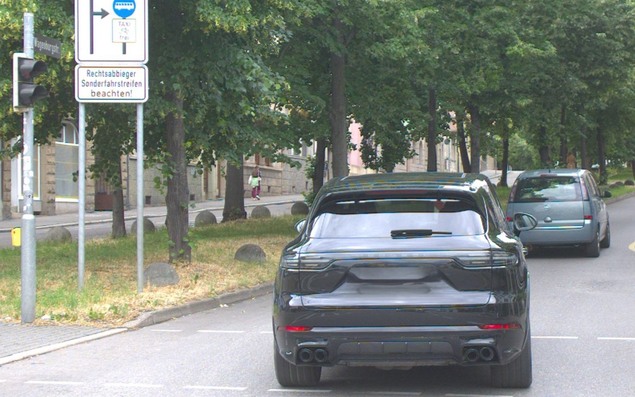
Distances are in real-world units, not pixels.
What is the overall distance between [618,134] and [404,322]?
6389 centimetres

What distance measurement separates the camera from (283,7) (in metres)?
21.1

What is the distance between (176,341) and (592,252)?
1540cm

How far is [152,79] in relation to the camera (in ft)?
63.5

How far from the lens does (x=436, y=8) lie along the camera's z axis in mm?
28231

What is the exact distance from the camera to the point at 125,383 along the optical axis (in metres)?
12.9

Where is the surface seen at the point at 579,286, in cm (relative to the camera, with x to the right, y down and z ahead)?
(367, 122, 2223)

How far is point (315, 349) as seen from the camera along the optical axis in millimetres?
11120

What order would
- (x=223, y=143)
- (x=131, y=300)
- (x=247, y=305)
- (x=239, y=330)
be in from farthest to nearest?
1. (x=223, y=143)
2. (x=247, y=305)
3. (x=131, y=300)
4. (x=239, y=330)

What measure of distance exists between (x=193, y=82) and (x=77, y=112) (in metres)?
1.74

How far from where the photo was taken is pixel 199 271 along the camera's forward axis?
21973 mm

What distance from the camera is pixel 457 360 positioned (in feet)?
36.2

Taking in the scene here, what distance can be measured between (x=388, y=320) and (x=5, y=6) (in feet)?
33.4

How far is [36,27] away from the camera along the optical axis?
19361mm

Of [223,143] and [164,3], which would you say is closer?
[164,3]

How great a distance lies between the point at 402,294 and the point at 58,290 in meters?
9.42

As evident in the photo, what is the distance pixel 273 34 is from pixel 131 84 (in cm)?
408

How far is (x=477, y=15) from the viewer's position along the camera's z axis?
99.7 ft

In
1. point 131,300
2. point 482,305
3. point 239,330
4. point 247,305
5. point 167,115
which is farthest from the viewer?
point 167,115

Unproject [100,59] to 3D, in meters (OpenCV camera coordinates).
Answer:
(-2.65, -1.68, 19.32)

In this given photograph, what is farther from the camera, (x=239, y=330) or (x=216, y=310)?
(x=216, y=310)

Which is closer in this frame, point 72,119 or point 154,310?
point 154,310

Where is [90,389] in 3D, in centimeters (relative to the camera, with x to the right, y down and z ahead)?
(-181, 152, 1262)
